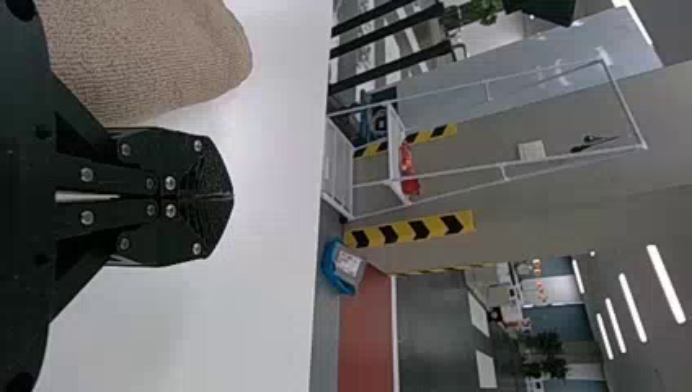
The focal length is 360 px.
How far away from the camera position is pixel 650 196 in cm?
163.8

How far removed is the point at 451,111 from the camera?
2.290 metres

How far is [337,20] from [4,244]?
3.203 m

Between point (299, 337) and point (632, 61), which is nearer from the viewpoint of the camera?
point (299, 337)

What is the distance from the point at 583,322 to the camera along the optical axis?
11.688 meters

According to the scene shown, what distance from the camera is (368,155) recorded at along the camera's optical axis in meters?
2.448

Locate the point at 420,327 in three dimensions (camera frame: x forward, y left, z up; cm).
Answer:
(339.5, -66.2, -127.7)

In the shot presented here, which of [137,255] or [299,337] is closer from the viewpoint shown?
[137,255]

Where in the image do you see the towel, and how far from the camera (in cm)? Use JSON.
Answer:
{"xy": [147, 57], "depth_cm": 20.2}

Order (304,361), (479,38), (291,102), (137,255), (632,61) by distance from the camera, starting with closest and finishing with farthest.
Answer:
(137,255), (304,361), (291,102), (632,61), (479,38)

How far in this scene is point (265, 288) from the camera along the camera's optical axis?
329mm

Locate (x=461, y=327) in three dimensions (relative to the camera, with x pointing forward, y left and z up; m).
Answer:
(5.088, -1.582, -1.917)

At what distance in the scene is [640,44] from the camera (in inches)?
77.32

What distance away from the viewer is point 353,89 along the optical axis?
273.6cm

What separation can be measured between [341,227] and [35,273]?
2.189 meters

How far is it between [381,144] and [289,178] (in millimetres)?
2086

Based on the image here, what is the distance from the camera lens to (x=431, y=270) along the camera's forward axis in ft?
8.735

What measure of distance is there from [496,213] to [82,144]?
6.464 ft
